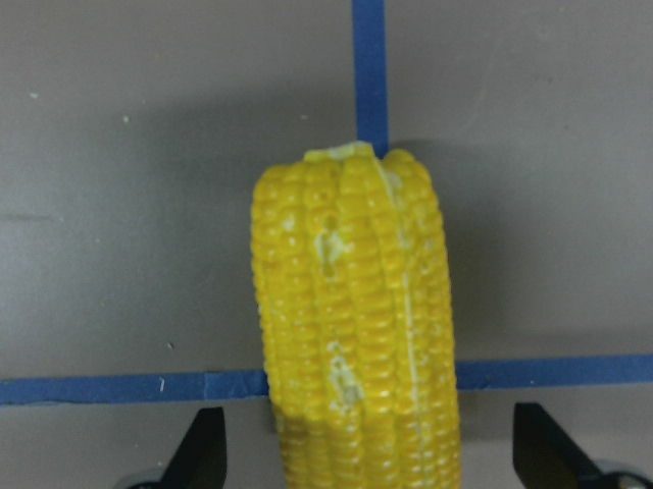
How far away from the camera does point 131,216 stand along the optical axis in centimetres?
16.0

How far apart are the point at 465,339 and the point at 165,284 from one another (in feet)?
0.337

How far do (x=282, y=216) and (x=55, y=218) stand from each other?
0.316 feet

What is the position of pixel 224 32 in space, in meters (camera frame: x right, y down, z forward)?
(-0.035, -0.067, 0.150)

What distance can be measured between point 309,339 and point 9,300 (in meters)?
0.115

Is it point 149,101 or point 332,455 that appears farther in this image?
point 149,101

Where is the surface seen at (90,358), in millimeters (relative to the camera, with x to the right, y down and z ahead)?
(-83, 39, 162)

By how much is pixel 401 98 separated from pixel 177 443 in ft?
0.452

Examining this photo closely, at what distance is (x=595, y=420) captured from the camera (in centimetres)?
15.7

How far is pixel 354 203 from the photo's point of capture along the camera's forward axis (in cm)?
10.6

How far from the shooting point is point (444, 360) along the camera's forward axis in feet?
0.372

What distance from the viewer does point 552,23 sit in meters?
0.147

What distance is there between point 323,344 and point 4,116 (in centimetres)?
13.3

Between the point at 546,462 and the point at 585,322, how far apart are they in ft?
0.191

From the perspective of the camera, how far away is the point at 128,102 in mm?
154

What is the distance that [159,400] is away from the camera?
0.529ft

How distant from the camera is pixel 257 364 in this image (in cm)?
16.1

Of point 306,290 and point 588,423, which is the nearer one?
point 306,290

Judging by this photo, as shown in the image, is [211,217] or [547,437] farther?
[211,217]

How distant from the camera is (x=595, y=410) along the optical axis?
156 mm

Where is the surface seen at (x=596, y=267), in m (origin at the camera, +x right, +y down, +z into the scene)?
(0.085, 0.008, 0.156)
